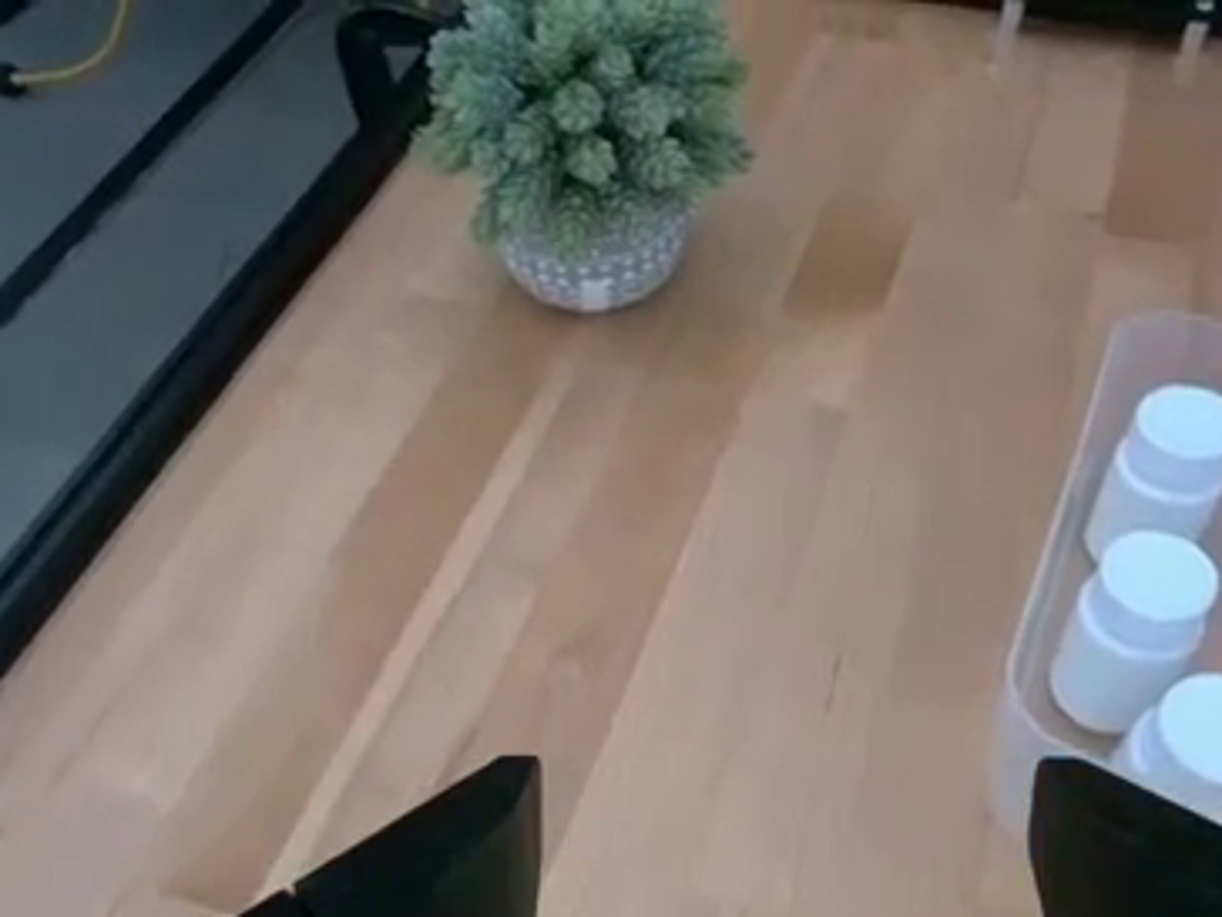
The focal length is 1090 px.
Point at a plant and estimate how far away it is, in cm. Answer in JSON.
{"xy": [582, 85], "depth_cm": 44.7}
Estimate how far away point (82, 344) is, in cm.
199.1
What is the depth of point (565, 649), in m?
0.439
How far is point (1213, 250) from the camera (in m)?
0.560
